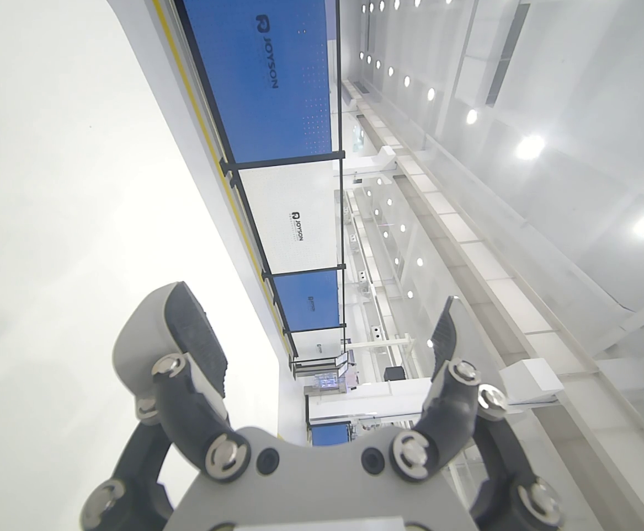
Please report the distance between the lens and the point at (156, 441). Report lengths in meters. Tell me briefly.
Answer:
Somewhere near 0.08 m.
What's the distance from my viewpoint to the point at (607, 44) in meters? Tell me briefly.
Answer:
About 2.26 m.
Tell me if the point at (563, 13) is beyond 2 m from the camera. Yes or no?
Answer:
yes
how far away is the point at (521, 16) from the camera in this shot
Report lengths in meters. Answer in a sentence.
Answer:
Its depth is about 2.94 m.
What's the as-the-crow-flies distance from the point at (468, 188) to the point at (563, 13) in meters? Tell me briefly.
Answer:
Best guess: 2.03 m.
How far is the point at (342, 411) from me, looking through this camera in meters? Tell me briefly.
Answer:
3.17 m.
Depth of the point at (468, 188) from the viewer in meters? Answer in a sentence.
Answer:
It's 4.17 m away.
